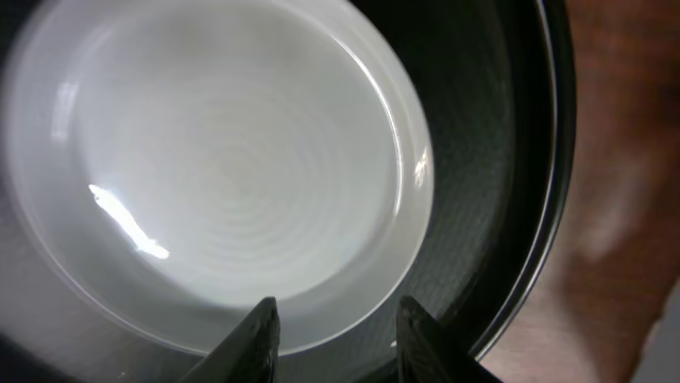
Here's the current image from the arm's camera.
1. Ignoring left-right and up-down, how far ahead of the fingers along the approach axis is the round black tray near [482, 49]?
Approx. 94 mm.
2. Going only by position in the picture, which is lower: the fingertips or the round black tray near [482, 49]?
The fingertips.
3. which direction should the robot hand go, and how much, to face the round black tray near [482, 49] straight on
64 mm to the right / 62 mm up.
